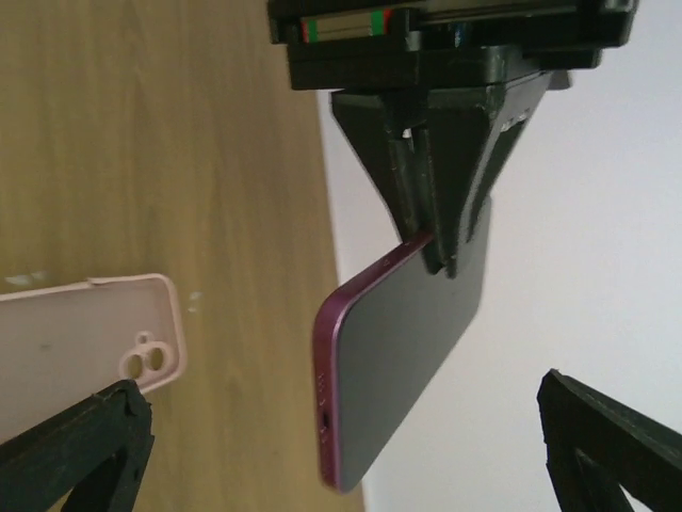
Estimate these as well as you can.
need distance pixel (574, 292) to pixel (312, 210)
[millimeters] 317 millimeters
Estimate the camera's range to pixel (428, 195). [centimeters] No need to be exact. 16 centimeters
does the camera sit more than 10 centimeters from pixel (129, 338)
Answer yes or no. yes
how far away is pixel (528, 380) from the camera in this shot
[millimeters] 489 millimeters
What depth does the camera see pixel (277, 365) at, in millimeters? 419 millimeters
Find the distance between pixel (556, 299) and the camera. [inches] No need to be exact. 19 inches
